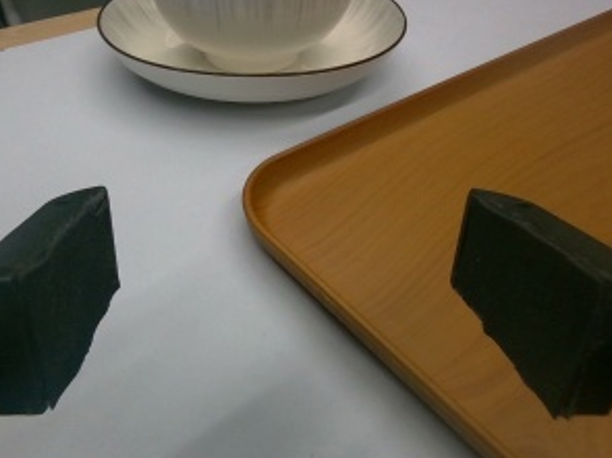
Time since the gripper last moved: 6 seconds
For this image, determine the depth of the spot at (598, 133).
24.6 centimeters
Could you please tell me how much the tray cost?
Sorry, the photo can't show that.
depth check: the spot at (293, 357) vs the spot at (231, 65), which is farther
The spot at (231, 65)
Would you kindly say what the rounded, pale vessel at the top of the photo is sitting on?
It is sitting on a pale saucer with a dark rim.
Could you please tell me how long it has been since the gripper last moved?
It has been 6 seconds since the gripper last moved.
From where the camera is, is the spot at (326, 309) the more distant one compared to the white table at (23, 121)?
No
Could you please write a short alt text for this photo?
A brown tray and a pale cup or bowl on a saucer rest on a white surface, between two dark gripper fingers.
